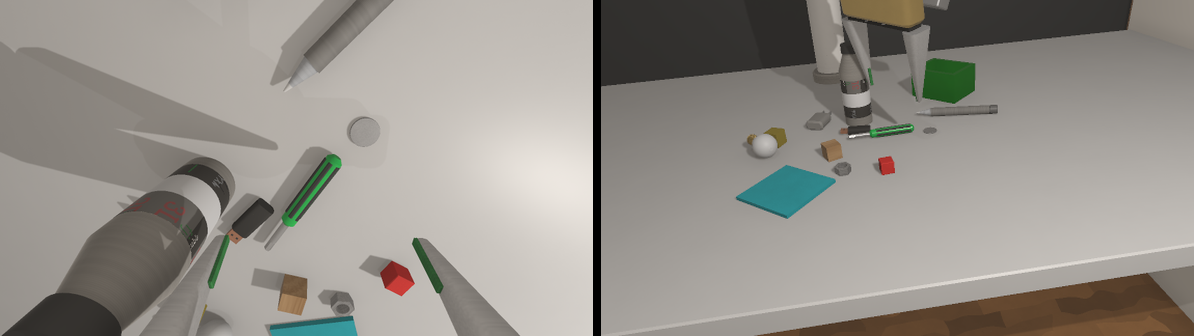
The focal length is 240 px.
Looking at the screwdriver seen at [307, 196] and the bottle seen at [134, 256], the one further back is the screwdriver.
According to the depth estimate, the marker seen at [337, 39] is 13.9 cm from the camera.
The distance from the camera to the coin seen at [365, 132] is 17.1 cm.
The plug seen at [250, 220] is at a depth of 19.6 cm.
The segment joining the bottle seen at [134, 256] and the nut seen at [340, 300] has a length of 18.6 cm.
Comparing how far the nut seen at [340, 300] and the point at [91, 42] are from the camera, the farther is the nut seen at [340, 300].
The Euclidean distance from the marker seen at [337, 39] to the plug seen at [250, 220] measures 14.3 cm.
